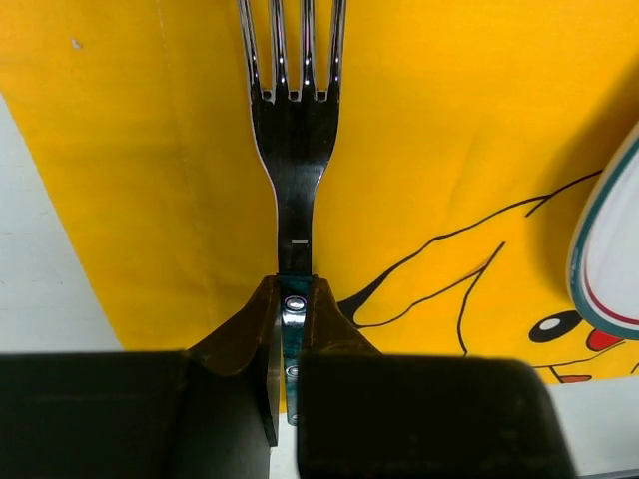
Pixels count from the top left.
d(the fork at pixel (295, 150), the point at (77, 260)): 93 millimeters
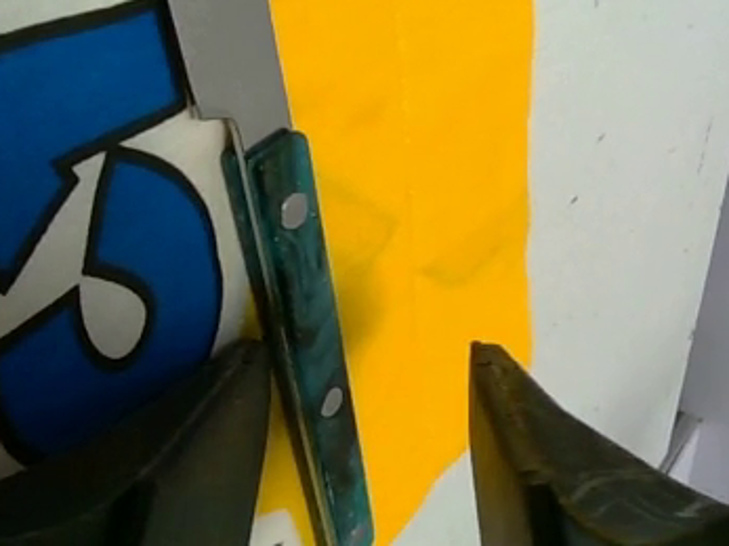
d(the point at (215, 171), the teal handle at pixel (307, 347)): 41 millimeters
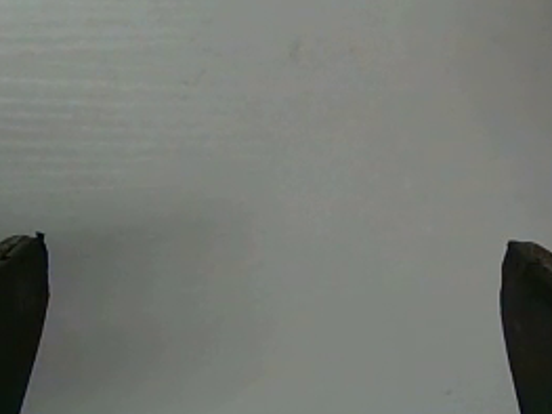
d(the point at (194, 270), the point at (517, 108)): 167 millimeters
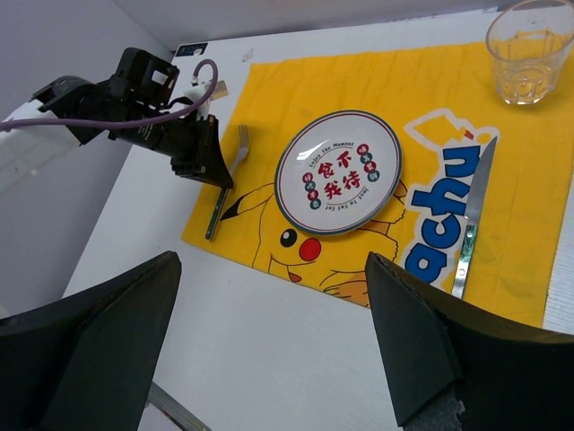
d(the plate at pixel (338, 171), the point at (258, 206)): 148 millimeters
